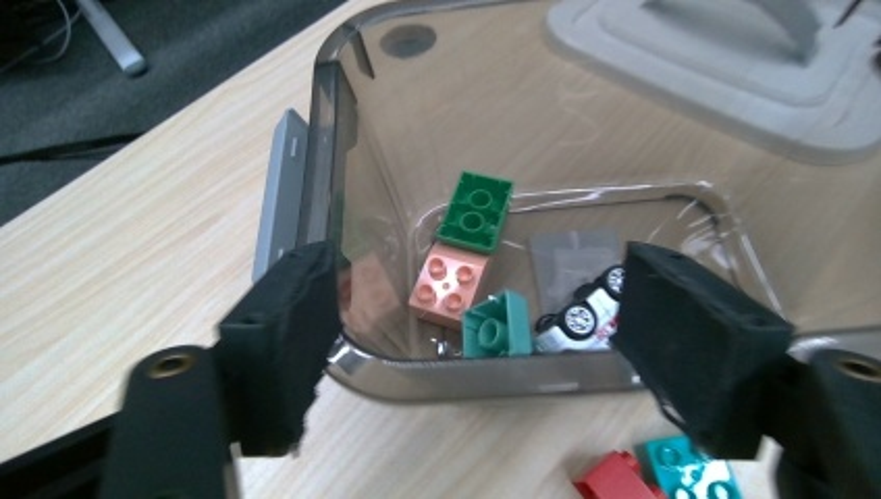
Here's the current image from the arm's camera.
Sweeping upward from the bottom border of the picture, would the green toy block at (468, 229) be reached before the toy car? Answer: no
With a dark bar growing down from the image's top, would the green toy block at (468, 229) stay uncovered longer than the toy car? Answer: no
